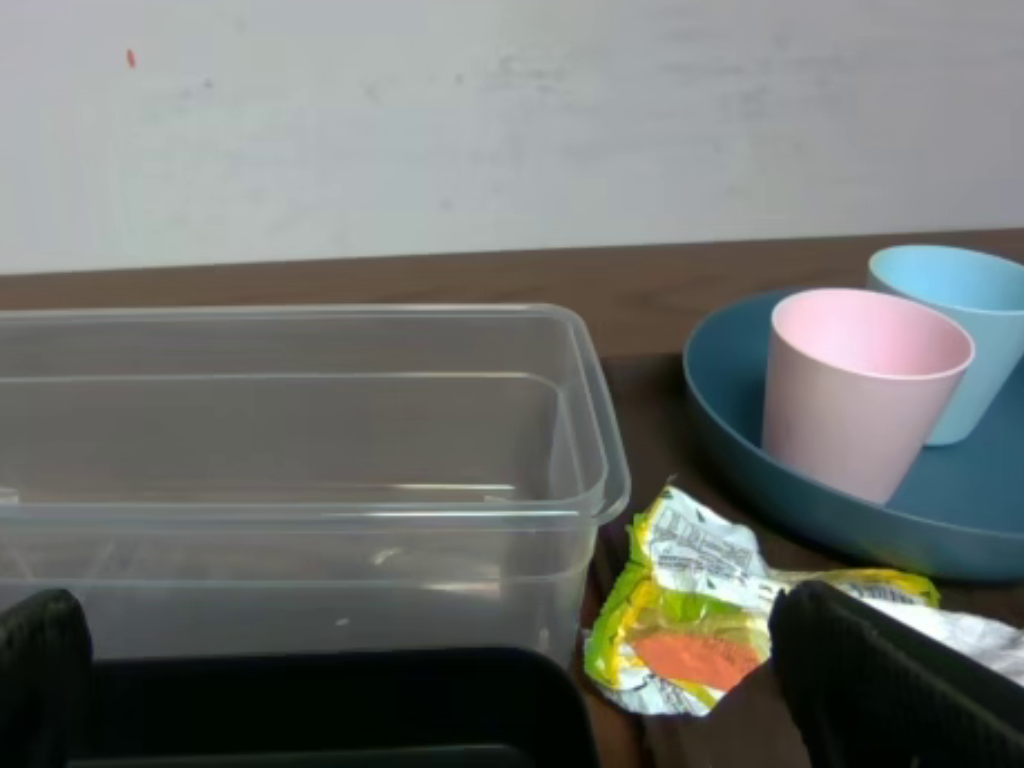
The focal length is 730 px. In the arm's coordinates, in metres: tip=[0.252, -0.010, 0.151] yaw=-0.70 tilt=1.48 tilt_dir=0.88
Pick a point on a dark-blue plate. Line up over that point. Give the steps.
Dark-blue plate: pixel (1016, 503)
Where the gripper would land: below the picture
Offset right in the picture: about 0.264 m
Offset up in the picture: about 0.186 m
Picture right, in the arm's axes = (cos(yaw), sin(yaw)) = (cos(-0.70), sin(-0.70)) = (0.765, -0.644)
Picture up, in the arm's axes = (-sin(yaw), cos(yaw)) = (0.644, 0.765)
Move = offset right * picture right + offset up * picture up = 0.264 * (0.765, -0.644) + 0.186 * (0.644, 0.765) = (0.322, -0.028) m
Target = tip + move = (0.252, -0.010) + (0.322, -0.028) = (0.574, -0.038) m
Distance to move = sqrt(0.322^2 + (-0.028)^2) = 0.323 m
Already lined up (within 0.02 m)? 0.323 >= 0.02, so no
